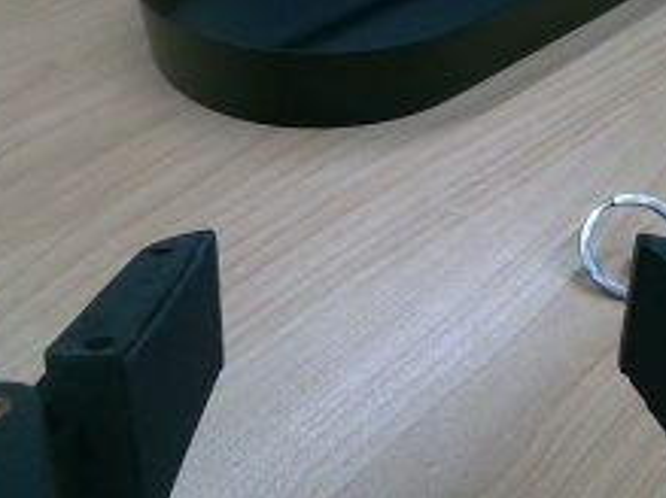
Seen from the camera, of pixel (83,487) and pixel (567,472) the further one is pixel (567,472).
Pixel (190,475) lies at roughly 0.152 metres from the camera.
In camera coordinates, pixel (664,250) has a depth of 0.089 metres.
